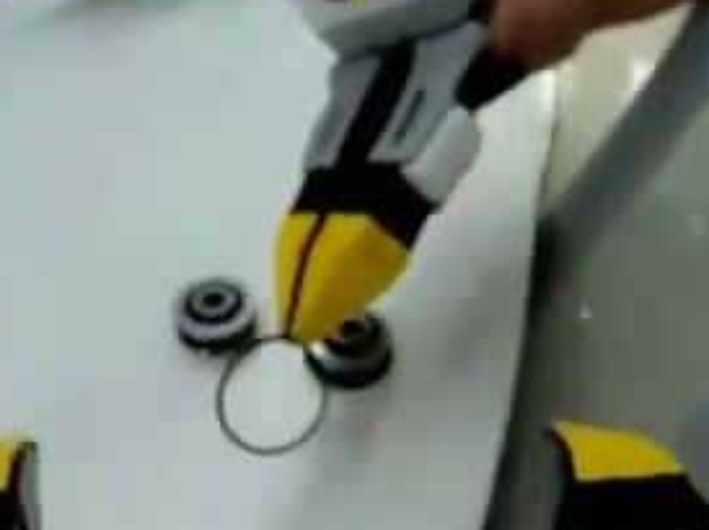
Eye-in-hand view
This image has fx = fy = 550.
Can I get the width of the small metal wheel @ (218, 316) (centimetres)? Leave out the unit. 4.1
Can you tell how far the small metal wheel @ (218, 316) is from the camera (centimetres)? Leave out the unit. 25.8
